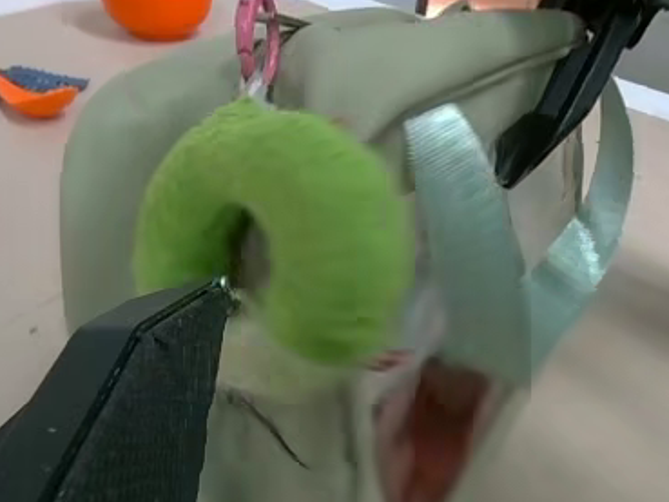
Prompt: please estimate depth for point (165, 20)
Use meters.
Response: Around 0.665 m

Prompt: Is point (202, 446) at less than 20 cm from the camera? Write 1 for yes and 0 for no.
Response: 1

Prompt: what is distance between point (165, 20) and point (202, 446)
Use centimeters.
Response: Around 63.0 cm

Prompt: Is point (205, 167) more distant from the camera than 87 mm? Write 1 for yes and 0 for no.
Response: 1

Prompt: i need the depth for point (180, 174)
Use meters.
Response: Around 0.132 m

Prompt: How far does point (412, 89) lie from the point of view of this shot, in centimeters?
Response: Around 17.6 cm

